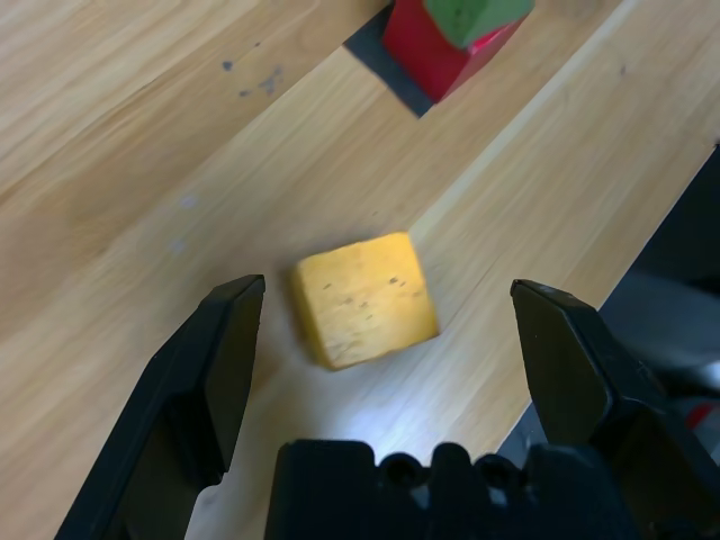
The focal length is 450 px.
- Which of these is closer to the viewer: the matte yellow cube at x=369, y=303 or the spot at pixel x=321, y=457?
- The spot at pixel x=321, y=457.
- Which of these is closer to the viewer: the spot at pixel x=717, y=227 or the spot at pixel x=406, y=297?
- The spot at pixel x=406, y=297.
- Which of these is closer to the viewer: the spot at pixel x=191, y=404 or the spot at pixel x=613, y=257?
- The spot at pixel x=191, y=404.
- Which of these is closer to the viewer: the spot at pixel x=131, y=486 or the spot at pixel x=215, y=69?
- The spot at pixel x=131, y=486.
